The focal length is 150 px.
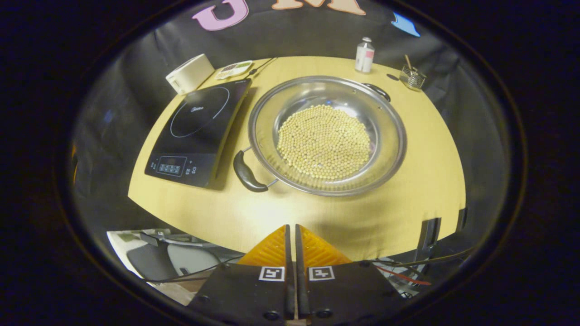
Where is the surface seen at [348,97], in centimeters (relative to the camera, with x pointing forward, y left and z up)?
(28.6, -13.5, 18.4)

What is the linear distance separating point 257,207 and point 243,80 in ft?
1.279

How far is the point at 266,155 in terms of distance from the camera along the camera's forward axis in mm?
235

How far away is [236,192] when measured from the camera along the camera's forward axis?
0.891 feet

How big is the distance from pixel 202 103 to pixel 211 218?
344mm

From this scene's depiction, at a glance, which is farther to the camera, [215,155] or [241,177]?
[215,155]

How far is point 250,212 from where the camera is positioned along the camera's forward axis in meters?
0.254

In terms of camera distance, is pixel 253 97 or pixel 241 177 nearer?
pixel 241 177

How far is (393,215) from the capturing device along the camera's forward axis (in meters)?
0.210

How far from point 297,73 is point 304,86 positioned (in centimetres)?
19.2

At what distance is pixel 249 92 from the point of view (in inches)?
15.22

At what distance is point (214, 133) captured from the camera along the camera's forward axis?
26.9 centimetres

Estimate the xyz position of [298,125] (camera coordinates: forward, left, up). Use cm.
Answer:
(30.0, -1.6, 10.0)

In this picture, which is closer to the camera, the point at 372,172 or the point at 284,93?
the point at 372,172

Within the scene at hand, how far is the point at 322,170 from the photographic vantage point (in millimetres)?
258

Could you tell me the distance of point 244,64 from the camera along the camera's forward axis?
469mm

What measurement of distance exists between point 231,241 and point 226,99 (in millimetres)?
372

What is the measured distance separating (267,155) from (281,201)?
3.79 inches

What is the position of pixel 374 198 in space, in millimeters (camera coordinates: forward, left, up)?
(230, -153, -66)

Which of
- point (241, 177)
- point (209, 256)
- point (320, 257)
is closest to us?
point (320, 257)

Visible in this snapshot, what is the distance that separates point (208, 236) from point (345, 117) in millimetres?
425

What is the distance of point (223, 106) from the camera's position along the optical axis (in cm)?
29.9

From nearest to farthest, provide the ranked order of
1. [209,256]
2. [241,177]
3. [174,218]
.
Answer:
[241,177]
[174,218]
[209,256]
